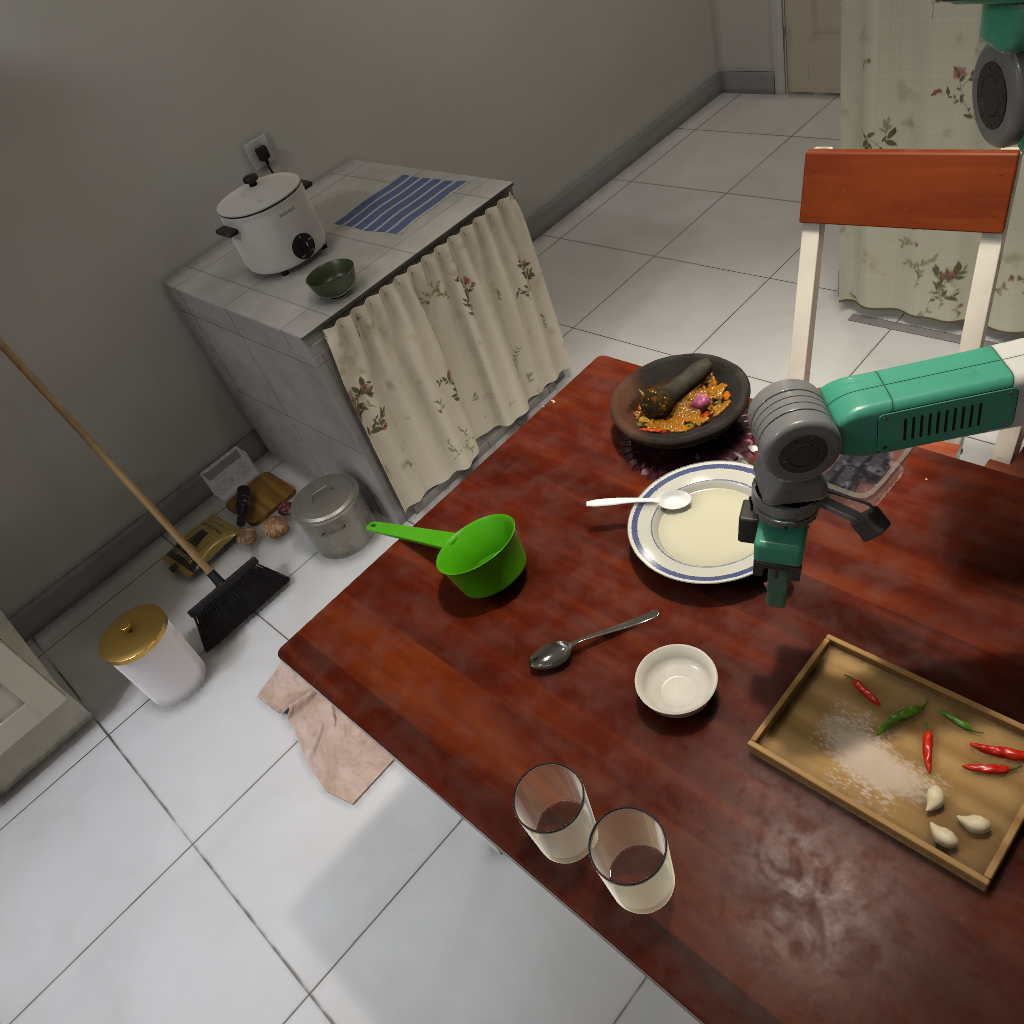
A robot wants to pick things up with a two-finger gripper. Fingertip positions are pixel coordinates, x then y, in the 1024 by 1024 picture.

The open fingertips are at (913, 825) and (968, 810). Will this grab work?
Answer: No

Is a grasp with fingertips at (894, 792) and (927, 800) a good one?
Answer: No

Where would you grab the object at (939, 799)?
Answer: [[913, 799], [954, 805]]

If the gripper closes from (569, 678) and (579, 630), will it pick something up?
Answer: Yes

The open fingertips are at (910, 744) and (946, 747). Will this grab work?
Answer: Yes

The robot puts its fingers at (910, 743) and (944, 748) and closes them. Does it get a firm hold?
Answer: Yes

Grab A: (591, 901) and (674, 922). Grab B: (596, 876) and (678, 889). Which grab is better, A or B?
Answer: B

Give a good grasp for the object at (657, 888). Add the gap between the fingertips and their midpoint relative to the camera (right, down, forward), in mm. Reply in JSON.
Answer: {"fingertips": [[612, 907], [682, 868]], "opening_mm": 79, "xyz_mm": [135, 373, 831]}

